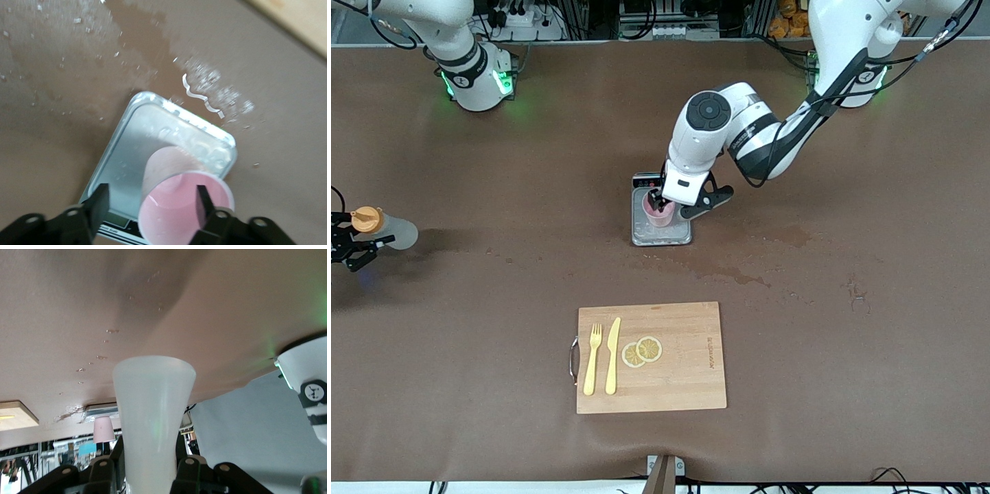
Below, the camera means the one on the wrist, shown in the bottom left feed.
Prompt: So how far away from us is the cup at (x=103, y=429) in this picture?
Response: 67.5 cm

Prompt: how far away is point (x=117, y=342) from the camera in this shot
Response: 29.7 cm

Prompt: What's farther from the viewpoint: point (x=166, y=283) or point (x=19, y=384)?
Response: Point (x=19, y=384)

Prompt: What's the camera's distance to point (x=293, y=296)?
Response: 27.3 cm

